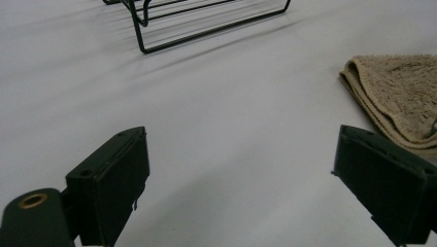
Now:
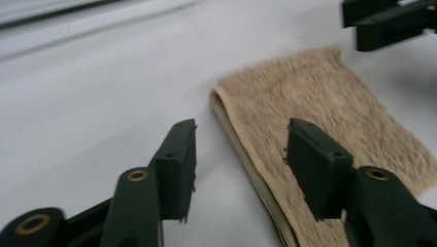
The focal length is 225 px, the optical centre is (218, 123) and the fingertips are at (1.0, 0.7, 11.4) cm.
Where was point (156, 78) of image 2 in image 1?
[292, 65]
